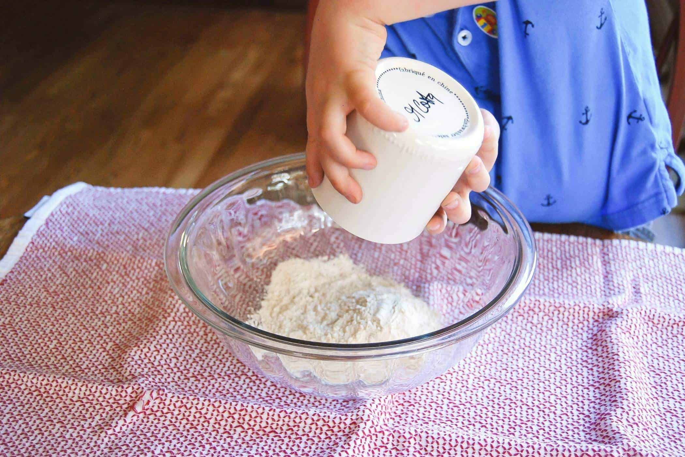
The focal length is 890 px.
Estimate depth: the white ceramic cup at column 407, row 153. In this image, the depth of the white ceramic cup at column 407, row 153 is roughly 45.7 centimetres.
